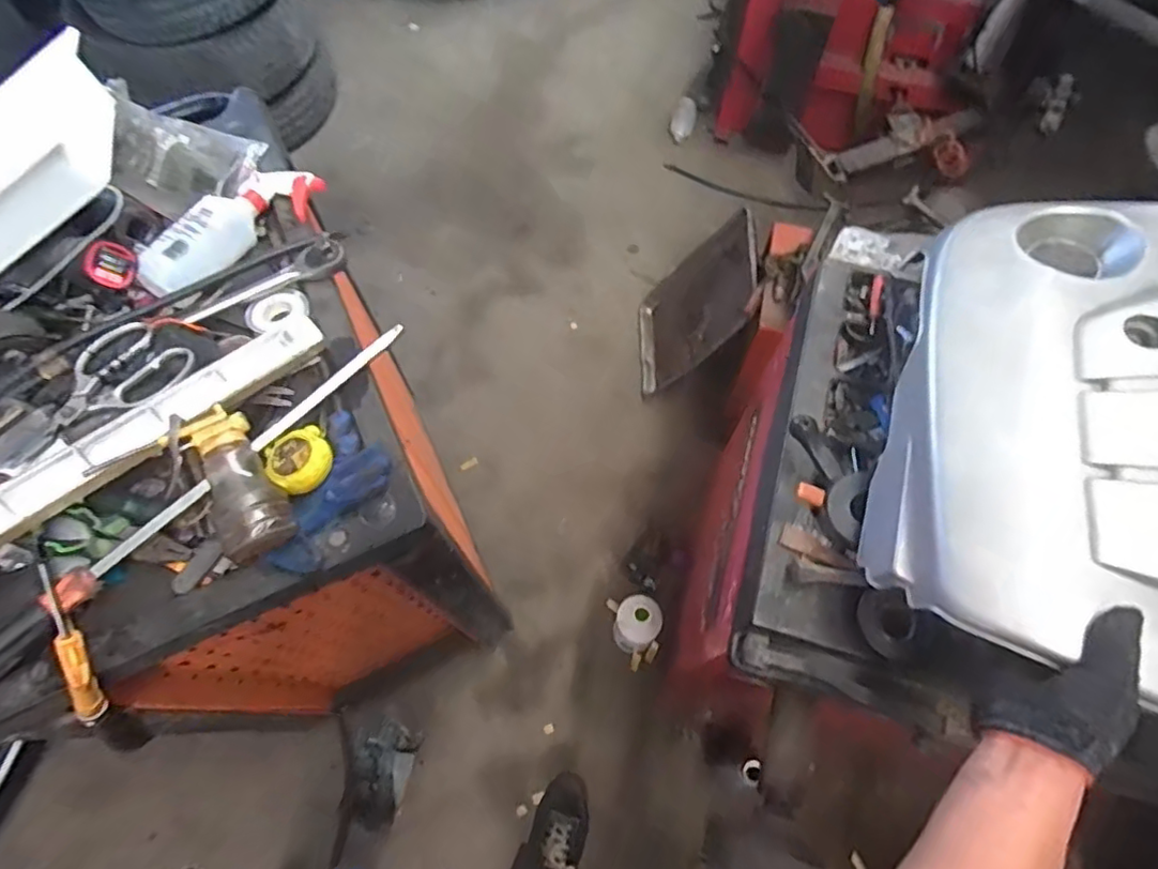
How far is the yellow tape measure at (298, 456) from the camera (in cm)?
66.1
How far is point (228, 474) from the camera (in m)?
0.585
